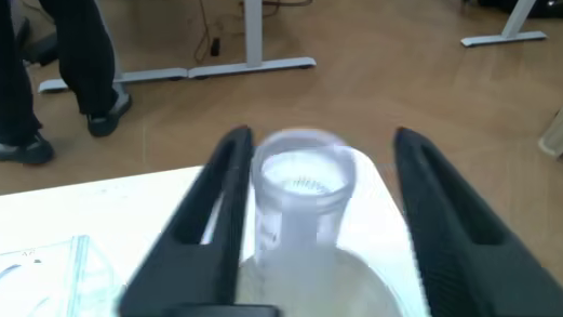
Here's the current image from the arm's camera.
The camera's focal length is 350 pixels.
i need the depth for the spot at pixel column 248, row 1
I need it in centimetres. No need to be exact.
138 centimetres
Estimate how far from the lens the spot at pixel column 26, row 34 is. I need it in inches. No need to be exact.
69 inches
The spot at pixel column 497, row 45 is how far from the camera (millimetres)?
1904 millimetres
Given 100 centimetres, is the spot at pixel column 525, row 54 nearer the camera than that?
No
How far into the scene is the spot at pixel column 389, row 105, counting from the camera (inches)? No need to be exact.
59 inches
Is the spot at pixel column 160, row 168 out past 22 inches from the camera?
Yes
